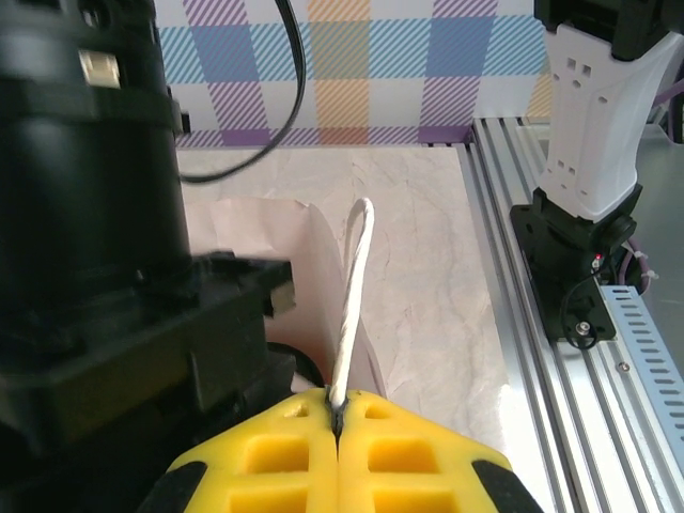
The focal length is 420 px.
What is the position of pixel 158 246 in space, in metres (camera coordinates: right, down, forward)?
(-0.039, -0.003, 0.092)

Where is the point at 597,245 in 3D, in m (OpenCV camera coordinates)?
(0.251, -0.012, 0.399)

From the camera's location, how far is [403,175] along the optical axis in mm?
625

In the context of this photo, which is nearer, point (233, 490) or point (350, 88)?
point (233, 490)

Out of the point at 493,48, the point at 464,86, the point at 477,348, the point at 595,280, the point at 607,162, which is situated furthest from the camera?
the point at 464,86

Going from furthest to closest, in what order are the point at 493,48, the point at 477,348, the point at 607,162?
the point at 493,48
the point at 477,348
the point at 607,162

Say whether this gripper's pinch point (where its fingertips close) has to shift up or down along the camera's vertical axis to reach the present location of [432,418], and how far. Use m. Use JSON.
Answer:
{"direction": "down", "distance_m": 0.120}

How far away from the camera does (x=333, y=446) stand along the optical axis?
0.224ft

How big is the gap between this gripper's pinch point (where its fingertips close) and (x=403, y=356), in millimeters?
366

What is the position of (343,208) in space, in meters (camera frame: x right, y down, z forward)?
(0.011, -0.068, 0.587)

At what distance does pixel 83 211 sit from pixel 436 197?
0.555m

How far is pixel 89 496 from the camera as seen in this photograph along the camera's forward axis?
0.224ft

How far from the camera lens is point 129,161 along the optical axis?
84mm

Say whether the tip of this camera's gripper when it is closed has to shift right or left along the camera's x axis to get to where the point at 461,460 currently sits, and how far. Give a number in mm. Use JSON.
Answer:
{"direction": "right", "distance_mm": 18}

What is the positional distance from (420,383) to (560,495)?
0.150 m

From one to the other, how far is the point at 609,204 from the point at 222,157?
53.4cm

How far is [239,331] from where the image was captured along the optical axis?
0.270ft

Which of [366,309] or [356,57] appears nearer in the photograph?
[366,309]

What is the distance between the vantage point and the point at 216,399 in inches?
3.08

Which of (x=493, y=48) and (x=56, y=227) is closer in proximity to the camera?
(x=56, y=227)

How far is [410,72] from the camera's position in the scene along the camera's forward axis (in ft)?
2.131

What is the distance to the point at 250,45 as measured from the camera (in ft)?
2.061

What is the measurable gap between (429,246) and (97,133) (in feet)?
1.604

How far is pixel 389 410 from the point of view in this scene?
8.0 centimetres

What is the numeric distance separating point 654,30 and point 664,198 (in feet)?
1.549

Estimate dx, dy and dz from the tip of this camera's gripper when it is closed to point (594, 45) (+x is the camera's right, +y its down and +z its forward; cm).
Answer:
(14.5, -15.5, 14.2)

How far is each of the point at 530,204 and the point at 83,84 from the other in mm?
579
